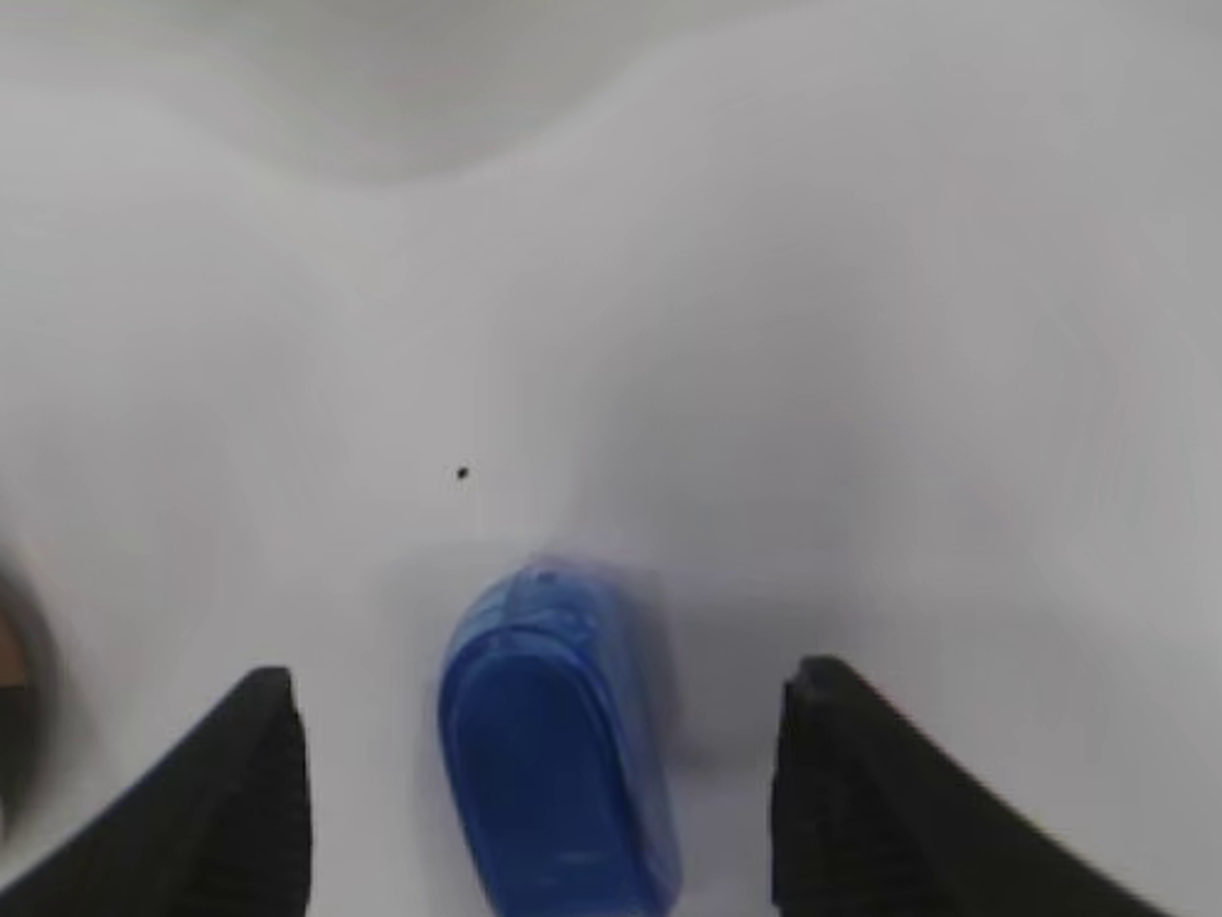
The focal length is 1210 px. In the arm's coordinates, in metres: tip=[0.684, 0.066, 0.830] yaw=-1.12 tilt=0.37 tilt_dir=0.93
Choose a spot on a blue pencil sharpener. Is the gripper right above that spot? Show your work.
Blue pencil sharpener: pixel (558, 745)
Going straight down, the gripper lands at: (534, 694)
Error right in the picture ~ 0.002 m
Error up in the picture ~ -0.005 m
Picture right, in the arm's axes = (cos(yaw), sin(yaw)) = (cos(-1.12), sin(-1.12)) = (0.436, -0.900)
Picture up, in the arm's axes = (-sin(yaw), cos(yaw)) = (0.900, 0.436)
Move = error right * picture right + error up * picture up = 0.002 * (0.436, -0.900) + (-0.005) * (0.900, 0.436) = (-0.004, -0.004) m
Target = tip + move = (0.684, 0.066) + (-0.004, -0.004) = (0.680, 0.062) m
Distance to move = sqrt((-0.004)**2 + (-0.004)**2) = 0.006 m
Lined up (within 0.02 m)? 0.006 < 0.02, so yes
